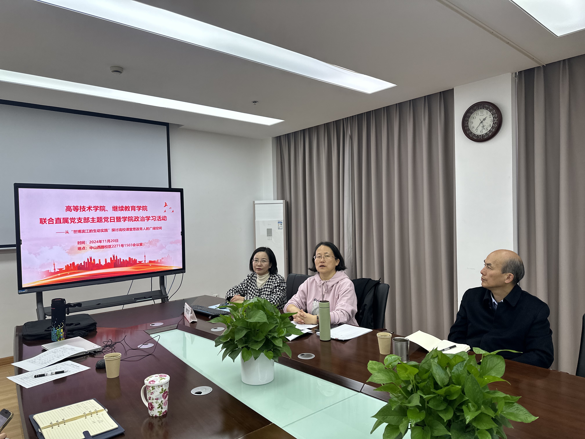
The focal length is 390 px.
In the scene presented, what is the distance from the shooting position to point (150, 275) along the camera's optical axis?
3.35m

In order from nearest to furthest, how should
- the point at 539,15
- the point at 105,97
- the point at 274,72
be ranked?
the point at 539,15
the point at 274,72
the point at 105,97

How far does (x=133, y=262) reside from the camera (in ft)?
10.8

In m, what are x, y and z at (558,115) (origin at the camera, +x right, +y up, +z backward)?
(2.20, 0.86, -3.19)

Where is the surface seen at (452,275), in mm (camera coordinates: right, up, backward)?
(1596, -560, -3857)

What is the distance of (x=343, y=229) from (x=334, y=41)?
2661 mm

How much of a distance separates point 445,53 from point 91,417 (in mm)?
3010

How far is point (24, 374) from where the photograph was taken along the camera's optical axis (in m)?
1.67

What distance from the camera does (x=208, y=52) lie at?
269 cm

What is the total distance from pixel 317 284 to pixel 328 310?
85cm

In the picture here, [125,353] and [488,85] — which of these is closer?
[125,353]

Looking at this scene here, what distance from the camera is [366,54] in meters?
2.80

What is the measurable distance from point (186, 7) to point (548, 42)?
247 cm

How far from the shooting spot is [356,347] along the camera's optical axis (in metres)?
1.90

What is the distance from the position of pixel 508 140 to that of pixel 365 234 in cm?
184

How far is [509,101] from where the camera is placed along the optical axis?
329 cm

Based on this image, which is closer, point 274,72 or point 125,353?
point 125,353

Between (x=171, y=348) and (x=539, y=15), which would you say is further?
(x=539, y=15)

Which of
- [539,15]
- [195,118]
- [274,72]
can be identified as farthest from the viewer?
[195,118]

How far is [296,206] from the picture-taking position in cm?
552

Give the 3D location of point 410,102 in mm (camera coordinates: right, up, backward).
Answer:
(1256, 1244, -4113)

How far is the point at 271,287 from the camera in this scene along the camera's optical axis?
10.6 feet

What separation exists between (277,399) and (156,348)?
2.90ft
